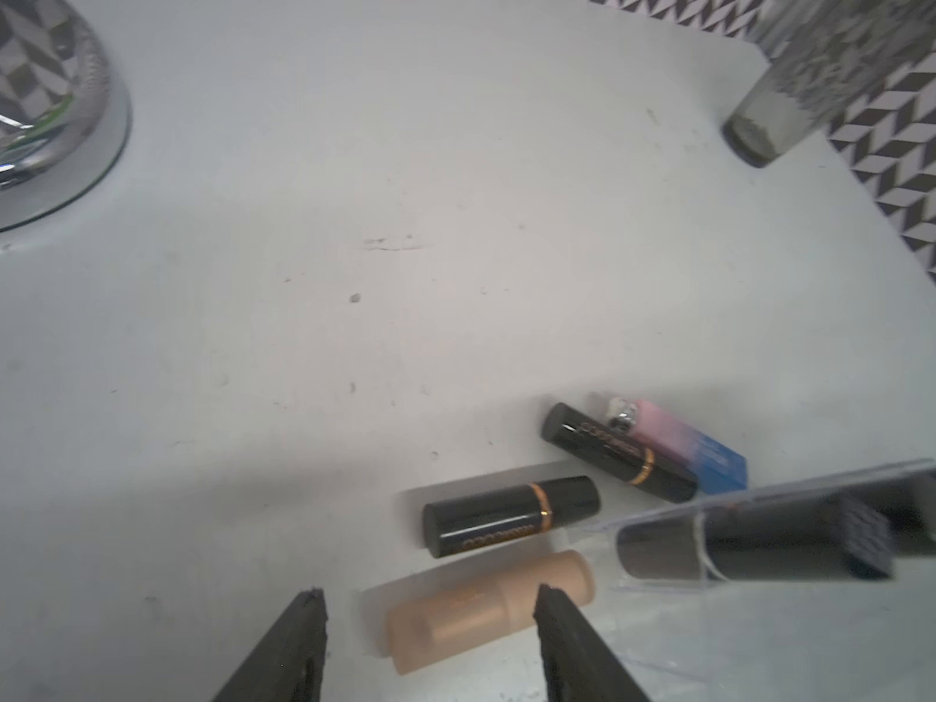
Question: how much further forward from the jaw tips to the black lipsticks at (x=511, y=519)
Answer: 6.0 cm

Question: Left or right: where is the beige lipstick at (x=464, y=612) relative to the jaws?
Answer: right

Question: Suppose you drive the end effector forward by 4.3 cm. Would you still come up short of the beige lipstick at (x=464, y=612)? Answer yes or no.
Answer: no

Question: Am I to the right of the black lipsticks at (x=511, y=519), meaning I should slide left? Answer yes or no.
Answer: no

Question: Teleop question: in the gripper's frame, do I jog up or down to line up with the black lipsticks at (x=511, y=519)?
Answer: down

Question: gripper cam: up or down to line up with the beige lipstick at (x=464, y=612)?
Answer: down

